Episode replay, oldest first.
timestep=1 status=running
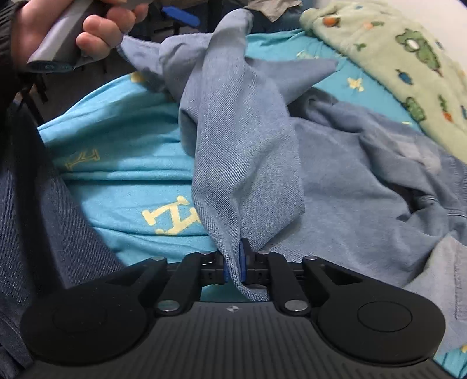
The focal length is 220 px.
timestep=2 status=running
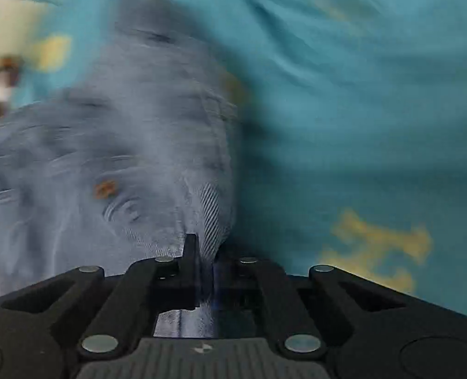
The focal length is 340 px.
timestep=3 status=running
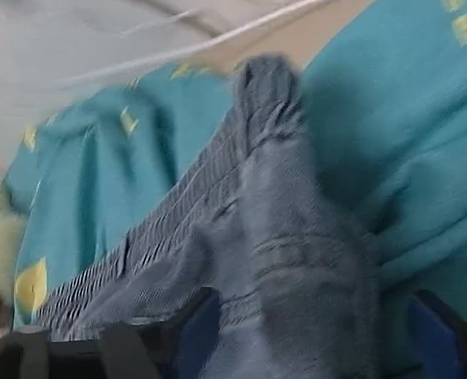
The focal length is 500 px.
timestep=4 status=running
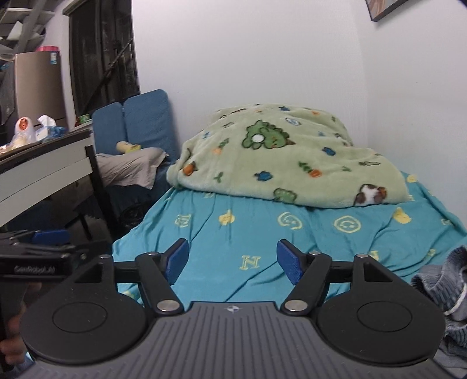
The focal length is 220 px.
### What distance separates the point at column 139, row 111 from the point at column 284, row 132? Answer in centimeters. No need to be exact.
99 cm

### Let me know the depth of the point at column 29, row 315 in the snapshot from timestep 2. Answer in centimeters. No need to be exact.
6 cm

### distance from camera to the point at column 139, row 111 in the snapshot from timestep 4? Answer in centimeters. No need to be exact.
126 cm

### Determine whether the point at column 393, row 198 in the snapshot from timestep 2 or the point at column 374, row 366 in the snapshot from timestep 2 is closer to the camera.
the point at column 374, row 366 in the snapshot from timestep 2

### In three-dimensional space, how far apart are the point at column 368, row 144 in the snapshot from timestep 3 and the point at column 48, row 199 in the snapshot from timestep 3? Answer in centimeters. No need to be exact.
48 cm

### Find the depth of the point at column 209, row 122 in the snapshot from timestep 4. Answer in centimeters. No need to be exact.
130 cm

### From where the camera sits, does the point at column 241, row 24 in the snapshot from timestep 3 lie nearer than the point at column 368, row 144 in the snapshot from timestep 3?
nope

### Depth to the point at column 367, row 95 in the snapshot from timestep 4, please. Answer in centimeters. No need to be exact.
102 cm

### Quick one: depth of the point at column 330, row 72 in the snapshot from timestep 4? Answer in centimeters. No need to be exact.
104 cm

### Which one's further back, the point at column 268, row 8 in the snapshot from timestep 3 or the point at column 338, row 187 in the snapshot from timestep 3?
the point at column 268, row 8 in the snapshot from timestep 3

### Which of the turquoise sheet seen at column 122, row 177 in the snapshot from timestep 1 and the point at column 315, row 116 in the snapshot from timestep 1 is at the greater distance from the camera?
the point at column 315, row 116 in the snapshot from timestep 1

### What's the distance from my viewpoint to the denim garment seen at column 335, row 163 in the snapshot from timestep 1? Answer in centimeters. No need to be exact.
21 cm

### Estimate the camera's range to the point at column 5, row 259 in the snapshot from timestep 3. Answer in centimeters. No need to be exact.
56 cm

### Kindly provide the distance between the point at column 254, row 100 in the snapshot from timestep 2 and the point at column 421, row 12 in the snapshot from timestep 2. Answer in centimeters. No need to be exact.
11 cm

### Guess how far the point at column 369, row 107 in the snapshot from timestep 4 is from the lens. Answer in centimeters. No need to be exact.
104 cm

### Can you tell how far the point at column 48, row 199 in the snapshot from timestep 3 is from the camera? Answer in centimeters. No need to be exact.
58 cm

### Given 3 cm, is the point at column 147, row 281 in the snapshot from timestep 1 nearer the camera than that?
nope

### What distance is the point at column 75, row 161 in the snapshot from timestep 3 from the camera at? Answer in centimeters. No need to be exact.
56 cm

